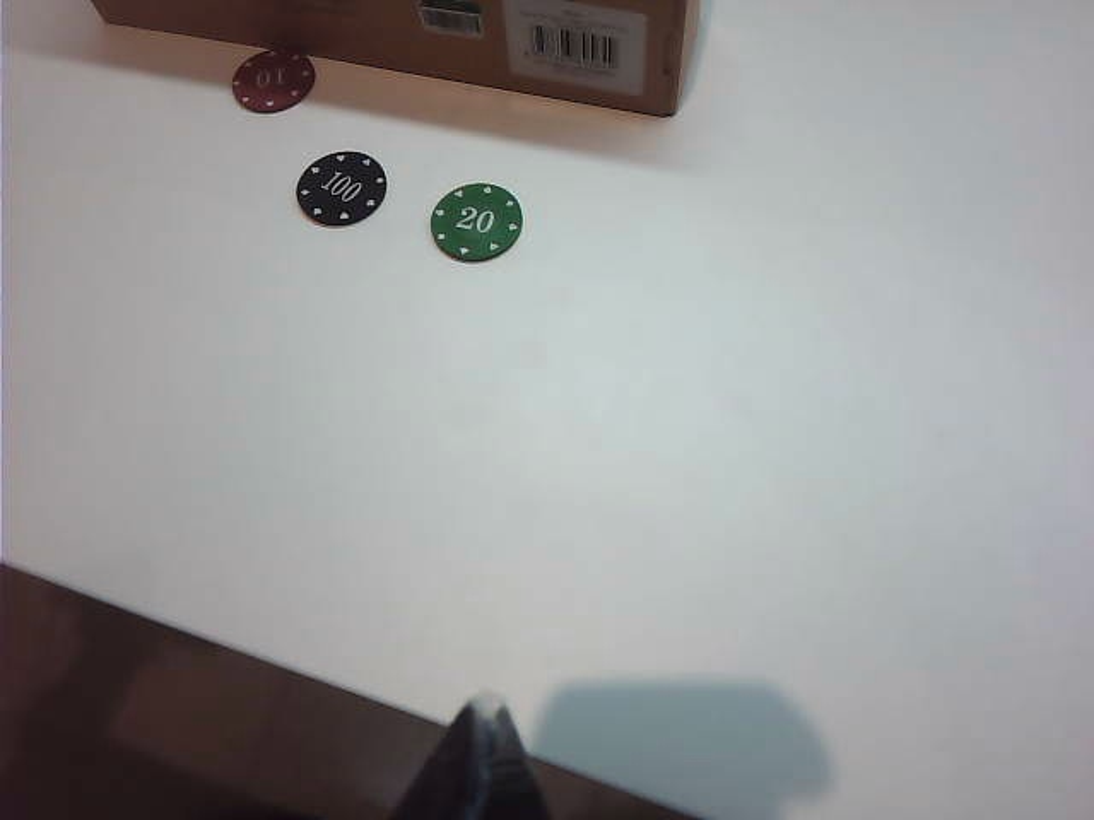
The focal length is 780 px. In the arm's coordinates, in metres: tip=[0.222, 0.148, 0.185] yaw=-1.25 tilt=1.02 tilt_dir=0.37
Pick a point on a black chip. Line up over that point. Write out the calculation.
Black chip: pixel (342, 188)
Where the gripper would land: (566, 767)
Gap right in the picture ≈ -0.101 m
Gap up in the picture ≈ 0.224 m
Picture right, in the arm's axes = (cos(yaw), sin(yaw)) = (cos(-1.25), sin(-1.25)) = (0.315, -0.949)
Picture up, in the arm's axes = (-sin(yaw), cos(yaw)) = (0.949, 0.315)
Move = gap right × picture right + gap up × picture up = -0.101 × (0.315, -0.949) + 0.224 × (0.949, 0.315) = (0.181, 0.166) m
Target = tip + move = (0.222, 0.148) + (0.181, 0.166) = (0.403, 0.314) m
Length of the move = √(0.181² + 0.166²) = 0.246 m
Lined up already (within 0.02 m)? 0.246 ≥ 0.02, so no
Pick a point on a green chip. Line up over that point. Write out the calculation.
Green chip: pixel (477, 222)
Where the gripper would land: (566, 767)
Gap right in the picture ≈ -0.041 m
Gap up in the picture ≈ 0.206 m
Picture right, in the arm's axes = (cos(yaw), sin(yaw)) = (cos(-1.25), sin(-1.25)) = (0.315, -0.949)
Picture up, in the arm's axes = (-sin(yaw), cos(yaw)) = (0.949, 0.315)
Move = gap right × picture right + gap up × picture up = -0.041 × (0.315, -0.949) + 0.206 × (0.949, 0.315) = (0.183, 0.104) m
Target = tip + move = (0.222, 0.148) + (0.183, 0.104) = (0.405, 0.252) m
Length of the move = √(0.183² + 0.104²) = 0.210 m
Lined up already (within 0.02 m)? 0.210 ≥ 0.02, so no
